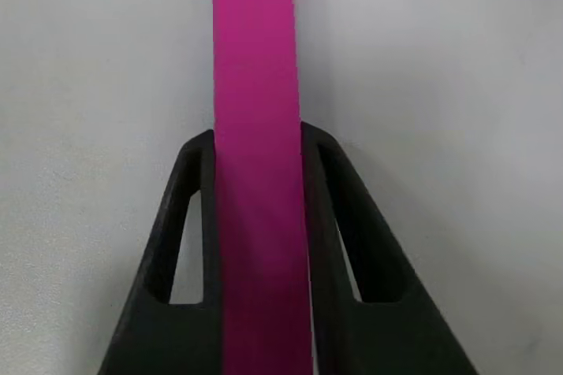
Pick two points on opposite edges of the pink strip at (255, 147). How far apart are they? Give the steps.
Actual size ≈ 2.0 cm
Endpoints: (214, 149), (301, 146)
Size in the image = √((301 - 214)² + (149 - 146)²) = 87 px
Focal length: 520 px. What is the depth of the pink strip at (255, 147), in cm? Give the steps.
Depth = focal length · actual size / size in the image = 520 · 2.0 / 87 = 12.0 cm
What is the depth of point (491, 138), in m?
0.132
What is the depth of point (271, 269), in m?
0.111
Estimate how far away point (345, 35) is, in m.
0.137
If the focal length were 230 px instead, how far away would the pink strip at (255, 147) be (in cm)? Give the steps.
Depth = focal length · actual size / size in the image = 230 · 2.0 / 87 = 5.3 cm
